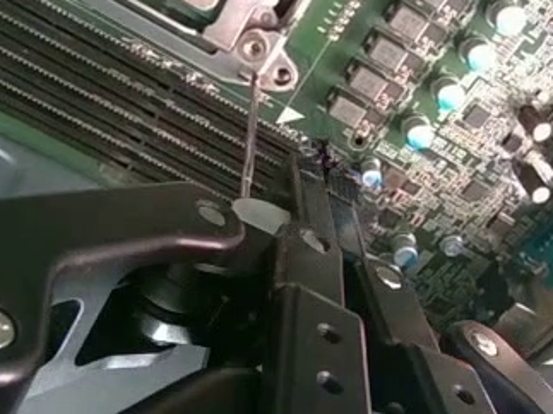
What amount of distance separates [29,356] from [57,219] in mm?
27

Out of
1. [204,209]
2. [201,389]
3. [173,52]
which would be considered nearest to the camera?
[201,389]

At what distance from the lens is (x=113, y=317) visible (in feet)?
0.351

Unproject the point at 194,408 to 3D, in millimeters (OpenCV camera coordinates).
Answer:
(-10, 24, 79)

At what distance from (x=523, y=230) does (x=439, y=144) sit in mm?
45

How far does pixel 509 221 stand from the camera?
232 millimetres

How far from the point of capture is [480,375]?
0.364 feet

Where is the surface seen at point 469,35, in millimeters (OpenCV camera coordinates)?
(56, -50, 201)

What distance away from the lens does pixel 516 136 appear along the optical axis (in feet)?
0.706

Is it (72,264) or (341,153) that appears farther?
(341,153)

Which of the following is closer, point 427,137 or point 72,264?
point 72,264

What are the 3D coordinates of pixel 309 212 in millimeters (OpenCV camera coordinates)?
(6, 1, 136)

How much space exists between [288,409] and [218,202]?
5.0 cm

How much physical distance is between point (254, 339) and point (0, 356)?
0.044 m

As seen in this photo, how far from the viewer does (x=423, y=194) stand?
0.227m

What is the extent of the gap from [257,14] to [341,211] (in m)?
0.077

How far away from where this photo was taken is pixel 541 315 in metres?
0.222

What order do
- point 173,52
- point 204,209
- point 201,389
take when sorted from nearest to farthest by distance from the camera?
1. point 201,389
2. point 204,209
3. point 173,52

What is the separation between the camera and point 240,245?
0.376 ft

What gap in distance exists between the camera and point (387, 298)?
0.118m

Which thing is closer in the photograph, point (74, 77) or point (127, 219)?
point (127, 219)

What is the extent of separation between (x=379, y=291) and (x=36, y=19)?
13.7 cm

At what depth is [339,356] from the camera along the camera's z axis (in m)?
0.090
